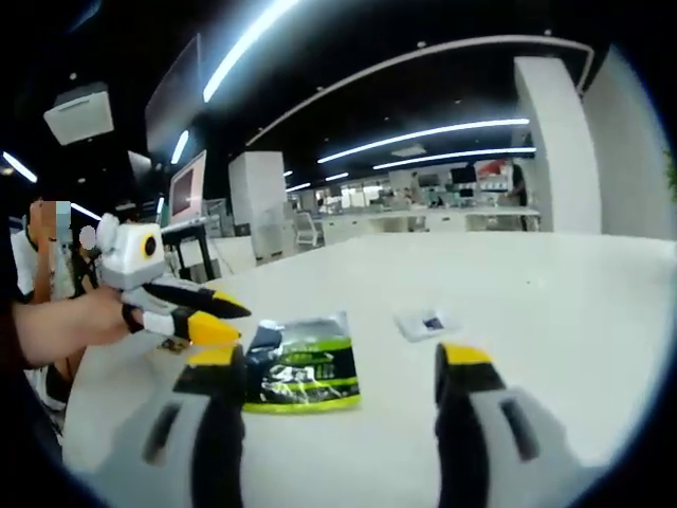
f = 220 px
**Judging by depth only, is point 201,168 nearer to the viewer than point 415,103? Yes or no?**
yes

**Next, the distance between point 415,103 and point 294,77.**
approximately 204.5 cm

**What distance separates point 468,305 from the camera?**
approximately 26.7 cm

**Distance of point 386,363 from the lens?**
approximately 18.8 cm

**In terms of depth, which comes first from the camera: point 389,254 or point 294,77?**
point 389,254

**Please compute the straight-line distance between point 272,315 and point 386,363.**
approximately 20.1 cm

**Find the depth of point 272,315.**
approximately 32.4 cm

